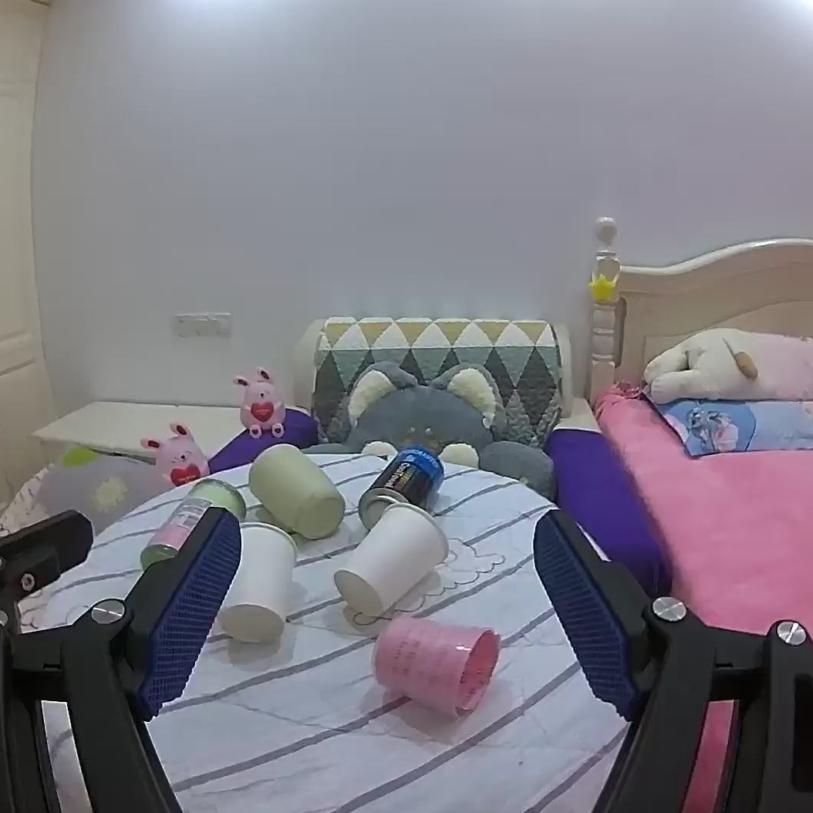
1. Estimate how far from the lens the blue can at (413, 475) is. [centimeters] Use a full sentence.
From the lens, the blue can at (413, 475) is about 48.7 cm away.
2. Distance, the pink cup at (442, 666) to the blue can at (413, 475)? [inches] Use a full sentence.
As the crow flies, the pink cup at (442, 666) to the blue can at (413, 475) is 9.8 in.
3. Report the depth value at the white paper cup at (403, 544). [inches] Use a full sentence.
The distance from the camera to the white paper cup at (403, 544) is 14.8 in.
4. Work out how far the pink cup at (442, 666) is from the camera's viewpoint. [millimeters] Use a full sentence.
From where the picture was taken, the pink cup at (442, 666) is about 251 mm away.
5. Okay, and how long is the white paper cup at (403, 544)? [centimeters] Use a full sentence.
Lengthwise, the white paper cup at (403, 544) comes in at around 10.0 cm.
